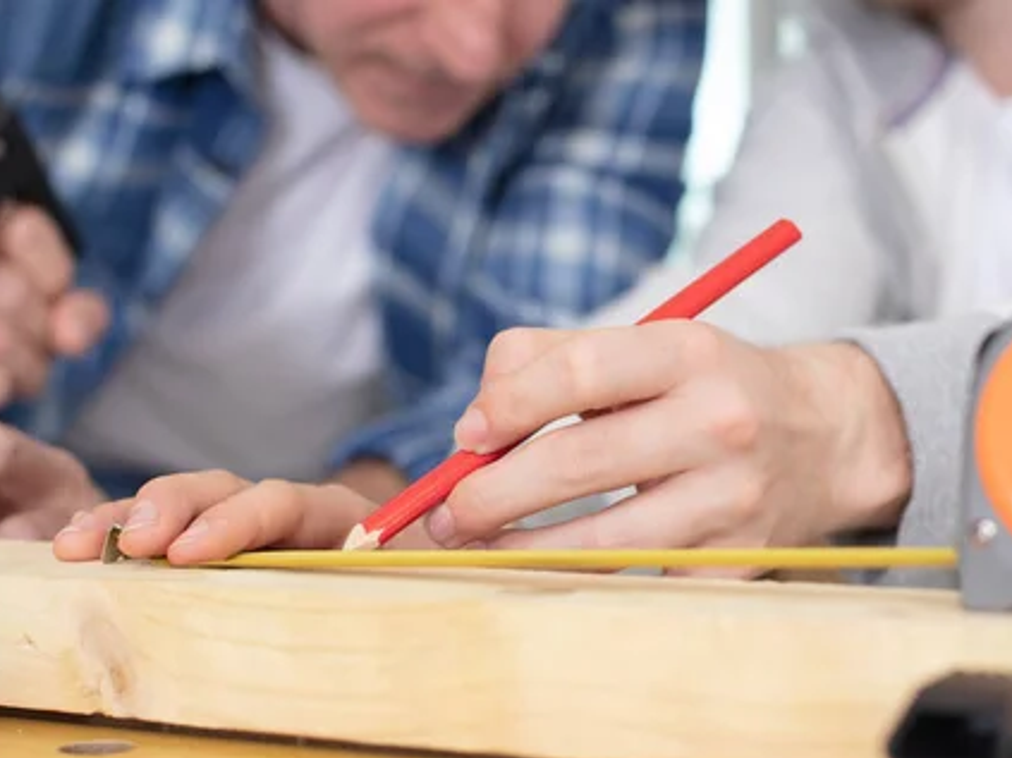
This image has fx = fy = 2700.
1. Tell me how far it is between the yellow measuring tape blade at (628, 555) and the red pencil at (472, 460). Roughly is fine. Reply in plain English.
The real-world distance between the yellow measuring tape blade at (628, 555) and the red pencil at (472, 460) is approximately 0.08 m.
